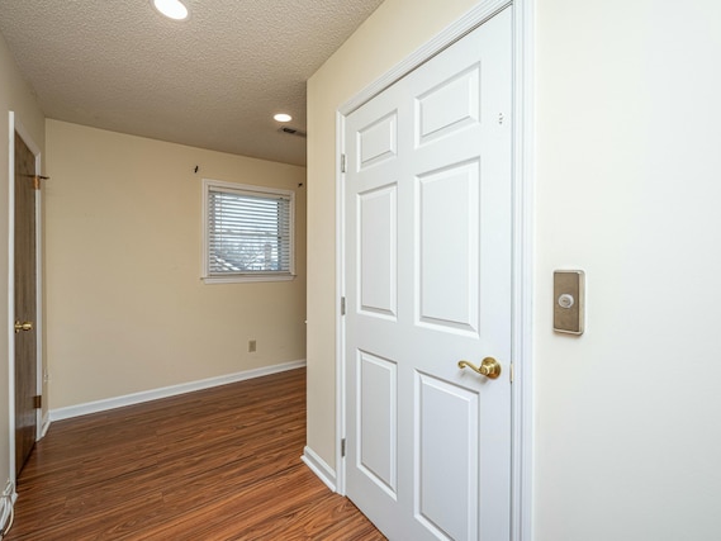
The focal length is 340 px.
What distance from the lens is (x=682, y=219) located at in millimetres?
774

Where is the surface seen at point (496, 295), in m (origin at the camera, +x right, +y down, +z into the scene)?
(0.44, 0.08, 1.12)

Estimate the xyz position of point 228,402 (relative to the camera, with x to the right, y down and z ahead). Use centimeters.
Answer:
(-125, 125, 316)

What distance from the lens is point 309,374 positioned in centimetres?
221

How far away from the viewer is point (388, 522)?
5.21 ft

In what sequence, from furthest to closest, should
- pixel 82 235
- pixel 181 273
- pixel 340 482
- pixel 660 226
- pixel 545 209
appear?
pixel 181 273 → pixel 82 235 → pixel 340 482 → pixel 545 209 → pixel 660 226

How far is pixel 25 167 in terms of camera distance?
214 centimetres

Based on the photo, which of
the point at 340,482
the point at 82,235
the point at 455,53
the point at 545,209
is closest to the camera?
the point at 545,209

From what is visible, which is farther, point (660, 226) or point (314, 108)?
point (314, 108)

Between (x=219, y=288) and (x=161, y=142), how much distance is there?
1557 millimetres

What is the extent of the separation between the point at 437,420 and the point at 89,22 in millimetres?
2462

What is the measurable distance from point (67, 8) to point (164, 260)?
2167 mm

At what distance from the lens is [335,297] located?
1936 mm

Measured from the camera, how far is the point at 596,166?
91 centimetres

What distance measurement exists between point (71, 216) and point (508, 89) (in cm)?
342

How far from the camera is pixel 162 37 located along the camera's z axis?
68.4 inches

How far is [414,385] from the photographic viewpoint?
145 cm

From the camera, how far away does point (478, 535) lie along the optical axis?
1.20 metres

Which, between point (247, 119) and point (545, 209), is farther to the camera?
point (247, 119)

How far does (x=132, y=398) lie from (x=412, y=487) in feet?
9.48

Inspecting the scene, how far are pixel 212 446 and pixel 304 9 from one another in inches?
108

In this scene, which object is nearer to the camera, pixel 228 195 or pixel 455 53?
pixel 455 53

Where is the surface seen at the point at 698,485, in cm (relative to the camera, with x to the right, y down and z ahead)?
(73, 47, 76)
